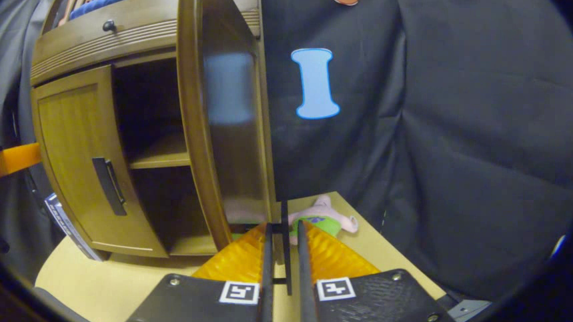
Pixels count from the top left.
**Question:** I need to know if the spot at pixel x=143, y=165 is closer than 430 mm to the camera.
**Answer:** yes

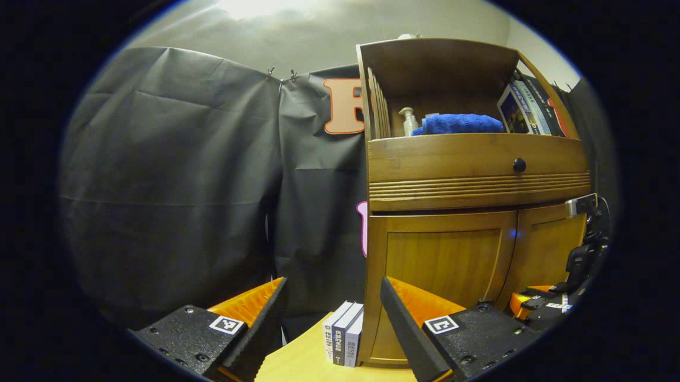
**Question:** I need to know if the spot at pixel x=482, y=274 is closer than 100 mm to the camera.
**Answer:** no

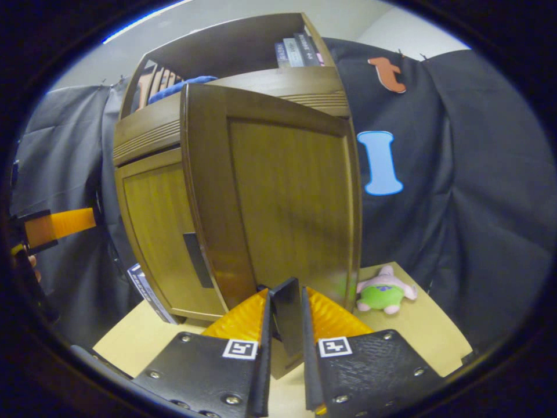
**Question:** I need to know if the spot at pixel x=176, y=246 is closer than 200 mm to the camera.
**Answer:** no

